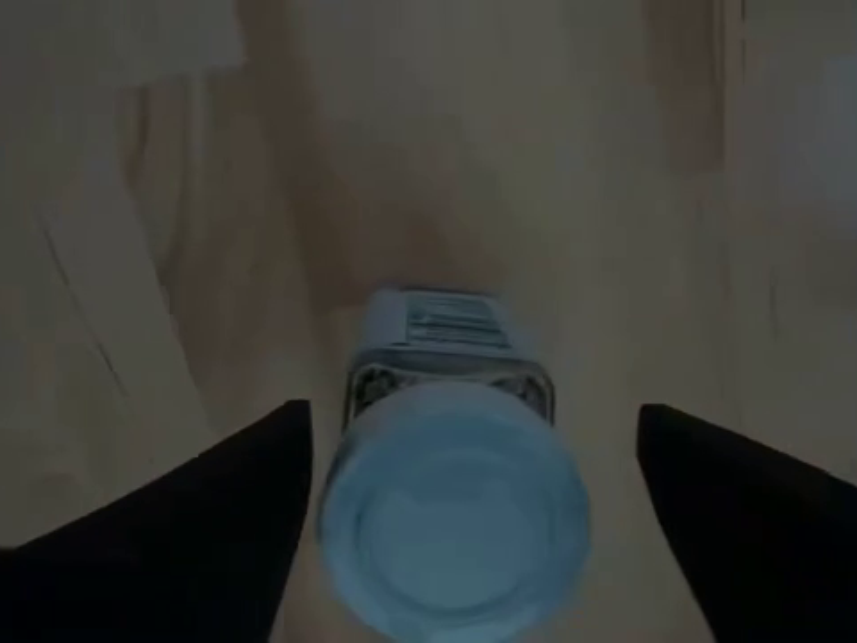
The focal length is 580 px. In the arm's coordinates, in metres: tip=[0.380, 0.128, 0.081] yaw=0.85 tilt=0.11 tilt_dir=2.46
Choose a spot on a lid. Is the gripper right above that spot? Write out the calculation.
Lid: pixel (456, 502)
Spot straight below the gripper: (487, 423)
Error right in the picture ≈ -0.007 m
Error up in the picture ≈ -0.005 m
Picture right, in the arm's axes = (cos(yaw), sin(yaw)) = (cos(0.85), sin(0.85)) = (0.660, 0.751)
Picture up, in the arm's axes = (-sin(yaw), cos(yaw)) = (-0.751, 0.660)
Move = error right × picture right + error up × picture up = -0.007 × (0.660, 0.751) + (-0.005) × (-0.751, 0.660) = (-0.001, -0.009) m
Goal = tip + move = (0.380, 0.128) + (-0.001, -0.009) = (0.379, 0.119) m
Distance to move = √((-0.001)² + (-0.009)²) = 0.009 m
Lined up (within 0.02 m)? 0.009 < 0.02, so yes
